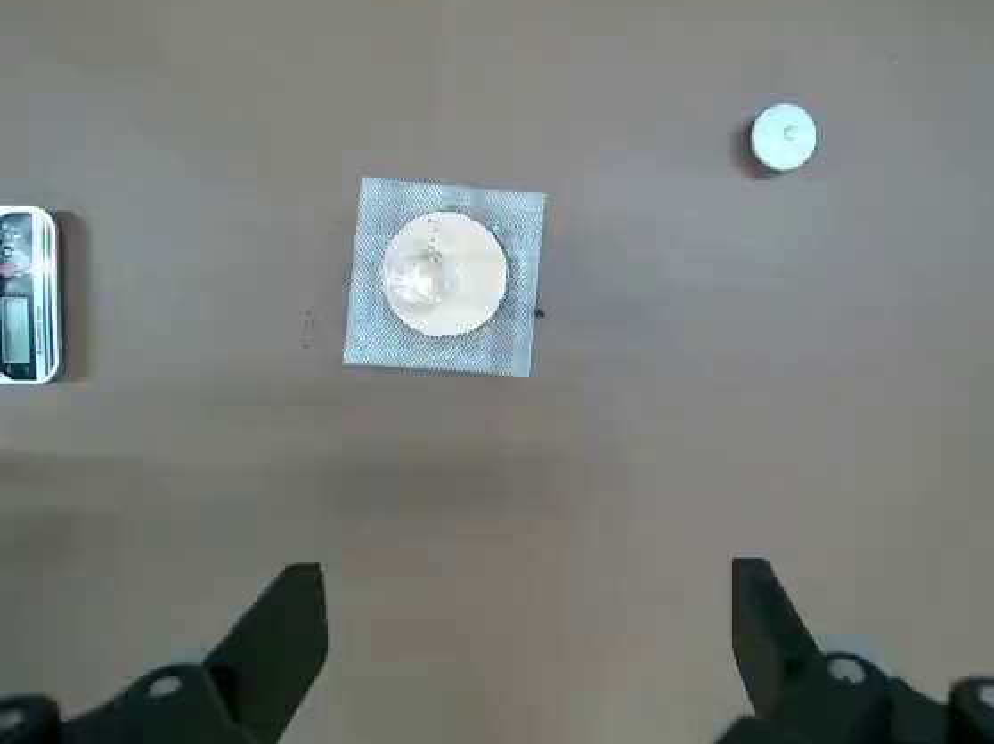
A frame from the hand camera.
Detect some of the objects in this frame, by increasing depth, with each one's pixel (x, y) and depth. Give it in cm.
1. clear glass bulb: [419, 278], 45.1 cm
2. white round disc: [444, 273], 45.5 cm
3. gray square mesh: [374, 335], 46.7 cm
4. white round disc: [784, 136], 55.8 cm
5. silver digital scale: [31, 339], 57.4 cm

